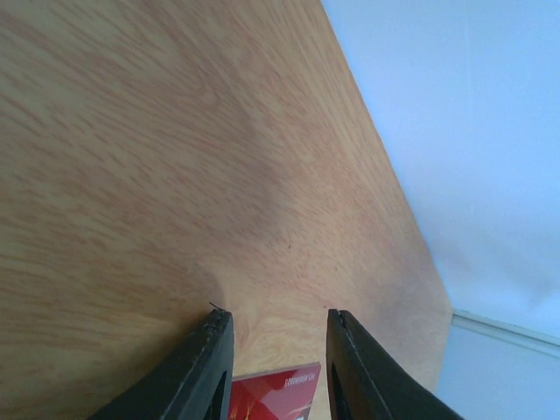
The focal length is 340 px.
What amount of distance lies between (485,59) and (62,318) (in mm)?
152

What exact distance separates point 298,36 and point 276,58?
16 mm

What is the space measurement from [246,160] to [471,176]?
16.1cm

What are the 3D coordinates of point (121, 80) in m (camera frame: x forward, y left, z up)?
(0.068, 0.031, 0.025)

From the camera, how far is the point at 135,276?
0.252ft

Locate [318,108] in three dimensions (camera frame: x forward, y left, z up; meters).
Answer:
(0.132, -0.016, 0.038)

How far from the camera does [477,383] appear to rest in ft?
1.952

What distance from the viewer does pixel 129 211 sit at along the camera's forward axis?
0.073 metres

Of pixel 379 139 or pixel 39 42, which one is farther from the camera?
pixel 379 139

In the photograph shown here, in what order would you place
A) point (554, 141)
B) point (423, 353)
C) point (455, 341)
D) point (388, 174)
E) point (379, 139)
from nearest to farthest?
1. point (554, 141)
2. point (379, 139)
3. point (388, 174)
4. point (423, 353)
5. point (455, 341)

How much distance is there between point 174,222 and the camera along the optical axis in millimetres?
84

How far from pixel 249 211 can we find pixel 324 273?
6.5cm

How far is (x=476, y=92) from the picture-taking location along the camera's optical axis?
141mm

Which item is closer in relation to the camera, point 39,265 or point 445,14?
point 39,265

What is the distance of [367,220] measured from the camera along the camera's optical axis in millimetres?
193

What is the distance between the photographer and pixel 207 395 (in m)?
0.074

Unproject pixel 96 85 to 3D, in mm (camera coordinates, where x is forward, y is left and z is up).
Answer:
(64, 34, 23)

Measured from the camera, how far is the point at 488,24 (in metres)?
0.112

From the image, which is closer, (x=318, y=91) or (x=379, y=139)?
(x=318, y=91)

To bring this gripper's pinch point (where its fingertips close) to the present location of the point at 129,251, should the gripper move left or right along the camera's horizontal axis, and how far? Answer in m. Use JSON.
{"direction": "left", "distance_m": 0.033}

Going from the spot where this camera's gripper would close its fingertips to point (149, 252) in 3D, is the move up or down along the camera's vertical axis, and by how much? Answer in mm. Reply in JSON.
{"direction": "up", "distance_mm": 23}

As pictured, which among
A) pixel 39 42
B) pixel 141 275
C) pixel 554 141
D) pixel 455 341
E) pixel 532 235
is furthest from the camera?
pixel 455 341

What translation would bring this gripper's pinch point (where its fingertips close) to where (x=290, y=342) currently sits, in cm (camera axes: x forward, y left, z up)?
(4.5, -0.5, -2.2)

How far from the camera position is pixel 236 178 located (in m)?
0.100

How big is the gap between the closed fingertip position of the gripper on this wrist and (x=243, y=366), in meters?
0.031

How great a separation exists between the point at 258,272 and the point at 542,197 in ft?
0.598

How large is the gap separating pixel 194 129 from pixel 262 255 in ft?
0.165
